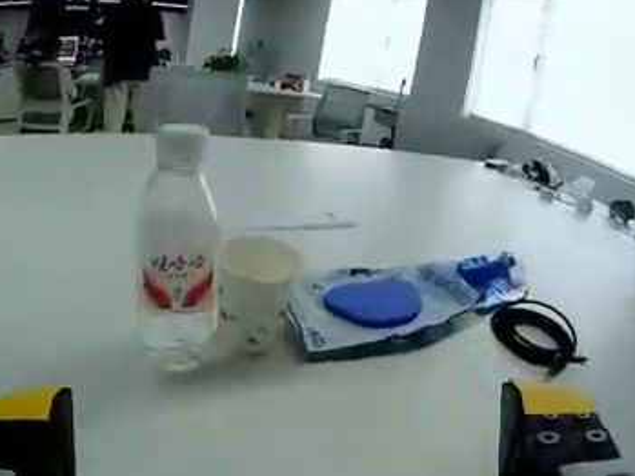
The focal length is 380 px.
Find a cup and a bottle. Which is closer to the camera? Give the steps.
Cup: pixel (257, 266), depth ≈ 29.2 cm
Bottle: pixel (179, 235), depth ≈ 22.3 cm
Comparison: 22.3 < 29.2
Closer to the camera: bottle
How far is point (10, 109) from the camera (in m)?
3.95
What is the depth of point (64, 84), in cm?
220.3
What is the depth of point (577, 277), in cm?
53.8
